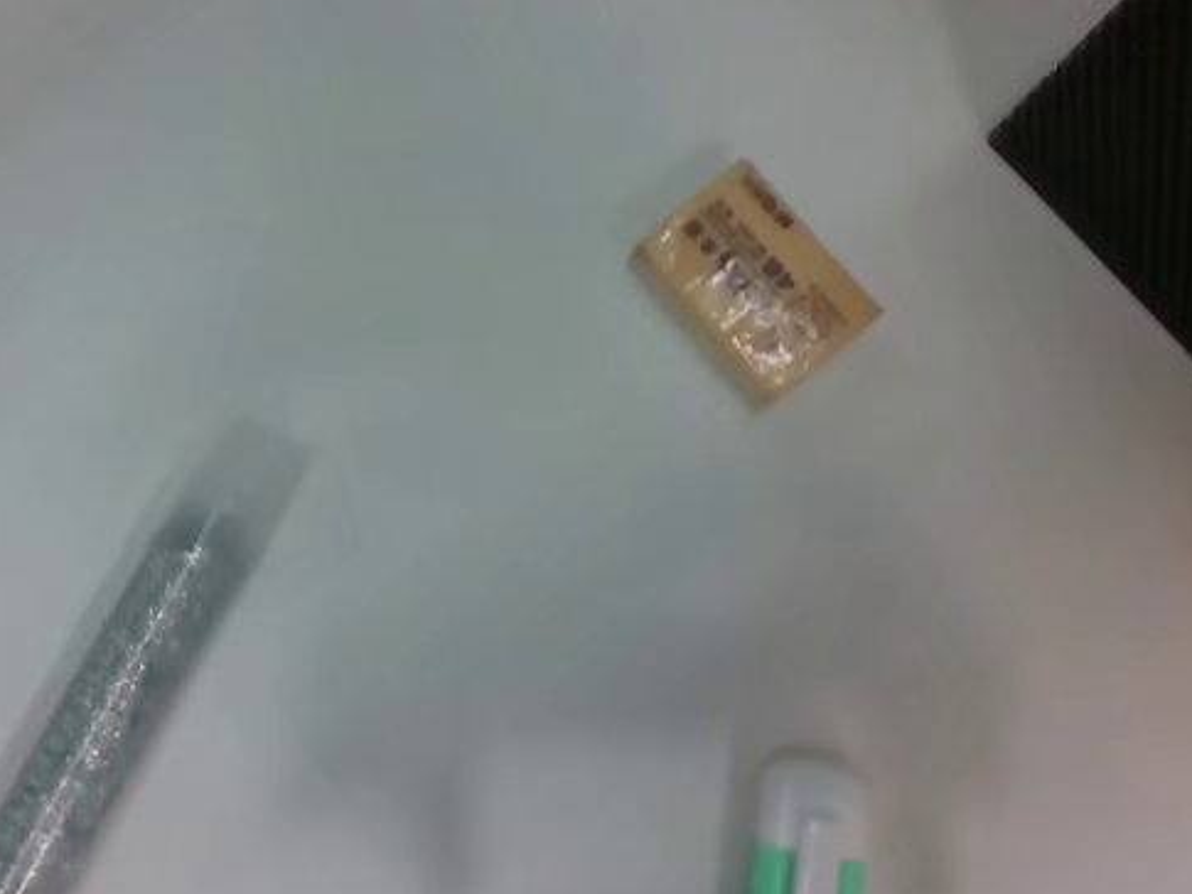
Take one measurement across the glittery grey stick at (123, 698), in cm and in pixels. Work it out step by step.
Actual size ≈ 1.4 cm
Edge pixels: (76, 672), (158, 718)
Size in pixels = √((158 − 76)² + (718 − 672)²) = 94 px
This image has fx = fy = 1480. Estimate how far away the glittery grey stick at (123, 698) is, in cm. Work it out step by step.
Distance = focal length × actual size / size in pixels = 1480 × 1.4 / 94 = 22.0 cm
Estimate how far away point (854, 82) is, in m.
0.239
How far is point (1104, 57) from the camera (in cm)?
19.6
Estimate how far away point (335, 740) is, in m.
0.223
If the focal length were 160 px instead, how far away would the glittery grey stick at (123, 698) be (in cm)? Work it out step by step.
Distance = focal length × actual size / size in pixels = 160 × 1.4 / 94 = 2.4 cm
